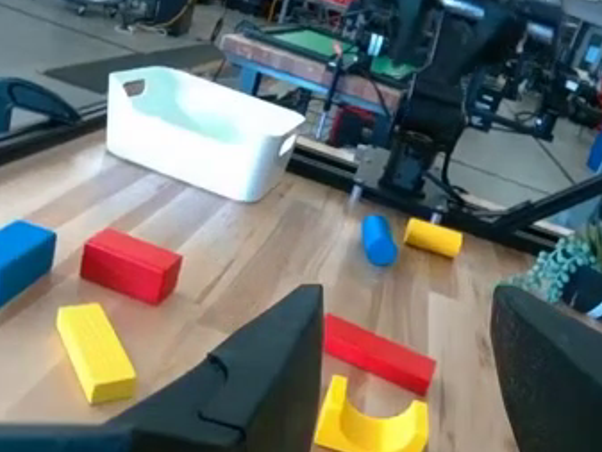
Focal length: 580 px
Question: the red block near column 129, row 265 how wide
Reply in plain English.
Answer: I'd estimate 39 millimeters.

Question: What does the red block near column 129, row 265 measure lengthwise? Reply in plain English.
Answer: Maybe 67 millimeters.

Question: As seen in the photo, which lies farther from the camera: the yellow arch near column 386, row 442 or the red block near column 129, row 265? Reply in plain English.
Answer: The red block is further.

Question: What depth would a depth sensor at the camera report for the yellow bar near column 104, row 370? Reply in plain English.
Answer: About 318 millimeters.

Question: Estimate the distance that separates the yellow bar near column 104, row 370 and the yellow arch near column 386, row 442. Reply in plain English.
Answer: Best guess: 166 millimeters.

